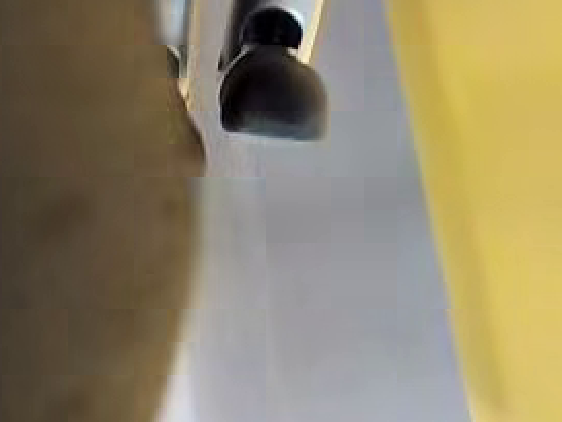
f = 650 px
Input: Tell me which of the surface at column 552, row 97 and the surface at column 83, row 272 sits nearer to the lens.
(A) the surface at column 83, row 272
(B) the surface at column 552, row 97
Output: (A)
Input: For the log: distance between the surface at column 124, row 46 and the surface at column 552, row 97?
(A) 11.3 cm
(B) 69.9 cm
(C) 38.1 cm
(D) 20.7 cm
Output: (A)
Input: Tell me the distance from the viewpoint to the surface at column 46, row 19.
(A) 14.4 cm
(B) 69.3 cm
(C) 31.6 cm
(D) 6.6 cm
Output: (D)
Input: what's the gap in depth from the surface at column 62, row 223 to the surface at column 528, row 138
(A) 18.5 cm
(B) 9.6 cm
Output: (B)
